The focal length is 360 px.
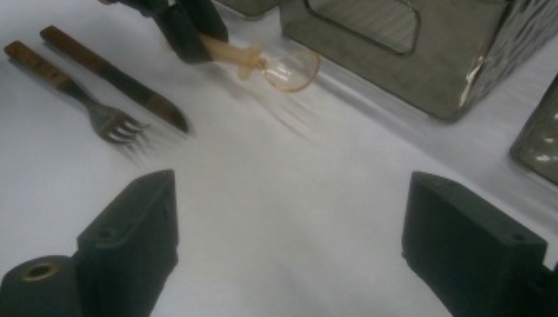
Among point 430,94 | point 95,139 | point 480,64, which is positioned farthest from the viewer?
point 95,139

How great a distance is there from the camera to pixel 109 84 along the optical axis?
0.269m

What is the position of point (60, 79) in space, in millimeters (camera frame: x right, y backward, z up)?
(-165, -265, 60)

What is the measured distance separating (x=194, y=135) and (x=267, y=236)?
8.6 centimetres

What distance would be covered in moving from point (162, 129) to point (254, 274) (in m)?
0.118

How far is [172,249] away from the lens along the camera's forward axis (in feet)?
0.289

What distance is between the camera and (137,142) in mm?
228

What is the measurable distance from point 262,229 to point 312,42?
0.147m

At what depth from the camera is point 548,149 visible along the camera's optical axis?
17.7 centimetres

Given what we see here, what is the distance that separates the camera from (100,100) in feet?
0.847

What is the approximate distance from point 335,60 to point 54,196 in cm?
20.1

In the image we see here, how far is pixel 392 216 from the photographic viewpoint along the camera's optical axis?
0.183m

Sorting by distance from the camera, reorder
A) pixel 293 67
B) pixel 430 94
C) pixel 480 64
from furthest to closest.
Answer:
1. pixel 293 67
2. pixel 430 94
3. pixel 480 64

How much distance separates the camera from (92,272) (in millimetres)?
62

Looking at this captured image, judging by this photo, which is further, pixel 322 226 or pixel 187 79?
pixel 187 79

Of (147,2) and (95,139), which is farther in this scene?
(95,139)

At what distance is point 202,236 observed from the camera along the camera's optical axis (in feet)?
0.601

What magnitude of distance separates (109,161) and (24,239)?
63mm

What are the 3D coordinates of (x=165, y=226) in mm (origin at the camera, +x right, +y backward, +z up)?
(-27, -84, -16)

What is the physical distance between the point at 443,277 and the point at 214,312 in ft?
0.350

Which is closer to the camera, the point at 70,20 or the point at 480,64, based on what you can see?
the point at 480,64

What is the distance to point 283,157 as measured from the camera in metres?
0.212

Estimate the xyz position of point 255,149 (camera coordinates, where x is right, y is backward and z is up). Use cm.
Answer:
(-1.4, -21.8, 0.5)
